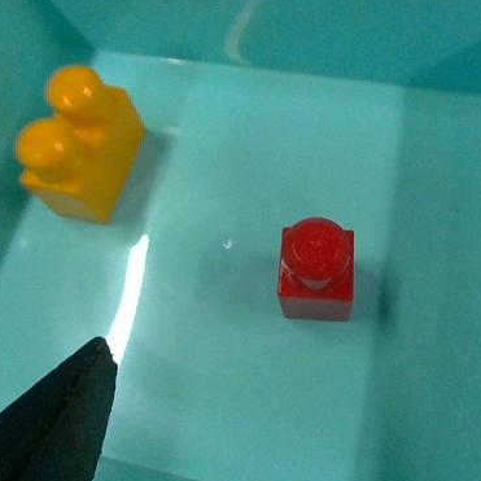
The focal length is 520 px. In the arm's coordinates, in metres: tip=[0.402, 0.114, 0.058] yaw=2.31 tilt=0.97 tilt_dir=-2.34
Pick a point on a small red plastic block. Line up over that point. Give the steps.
Small red plastic block: pixel (315, 287)
Where the gripper would land: (327, 411)
Offset right in the picture ≈ -0.004 m
Offset up in the picture ≈ 0.045 m
Picture right, in the arm's axes = (cos(yaw), sin(yaw)) = (cos(2.31), sin(2.31)) = (-0.674, 0.739)
Picture up, in the arm's axes = (-sin(yaw), cos(yaw)) = (-0.739, -0.674)
Move = offset right * picture right + offset up * picture up = -0.004 * (-0.674, 0.739) + 0.045 * (-0.739, -0.674) = (-0.031, -0.033) m
Goal = tip + move = (0.402, 0.114) + (-0.031, -0.033) = (0.371, 0.081) m
Length of the move = sqrt((-0.031)^2 + (-0.033)^2) = 0.045 m
Lined up before the move (within 0.02 m)? 0.045 >= 0.02, so no
